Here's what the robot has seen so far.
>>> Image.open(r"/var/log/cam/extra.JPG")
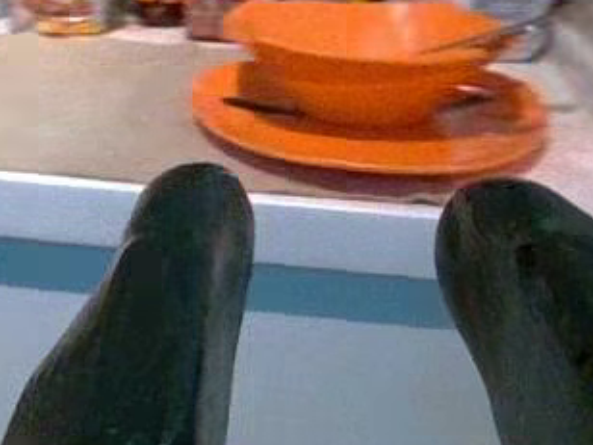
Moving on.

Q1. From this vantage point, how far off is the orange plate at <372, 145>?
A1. 0.438 meters

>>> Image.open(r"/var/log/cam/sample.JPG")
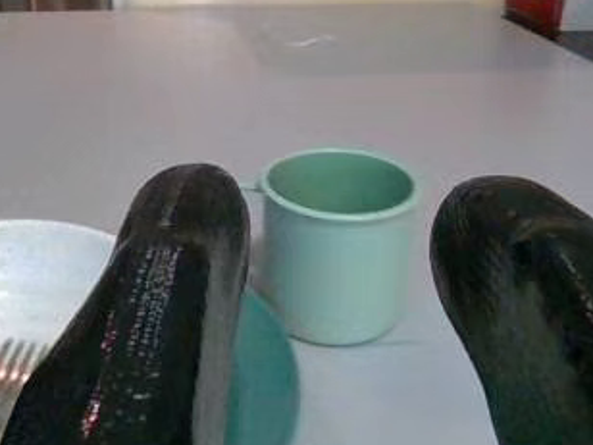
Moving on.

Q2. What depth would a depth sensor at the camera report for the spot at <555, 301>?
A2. 0.072 meters

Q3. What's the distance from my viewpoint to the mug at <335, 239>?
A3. 0.352 meters

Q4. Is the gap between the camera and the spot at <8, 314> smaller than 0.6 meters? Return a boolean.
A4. true

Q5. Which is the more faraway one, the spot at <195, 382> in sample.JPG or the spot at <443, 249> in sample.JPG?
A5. the spot at <443, 249> in sample.JPG

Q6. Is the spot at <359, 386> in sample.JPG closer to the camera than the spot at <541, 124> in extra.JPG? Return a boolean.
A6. true

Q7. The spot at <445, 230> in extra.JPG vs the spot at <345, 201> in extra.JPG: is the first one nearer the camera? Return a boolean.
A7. true

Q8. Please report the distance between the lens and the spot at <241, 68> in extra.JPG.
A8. 0.542 meters

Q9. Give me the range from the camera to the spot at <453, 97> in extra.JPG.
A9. 0.499 meters

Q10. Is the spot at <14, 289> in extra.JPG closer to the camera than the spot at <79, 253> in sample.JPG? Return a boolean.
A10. false

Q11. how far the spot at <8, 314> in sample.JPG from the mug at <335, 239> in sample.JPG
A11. 0.145 meters

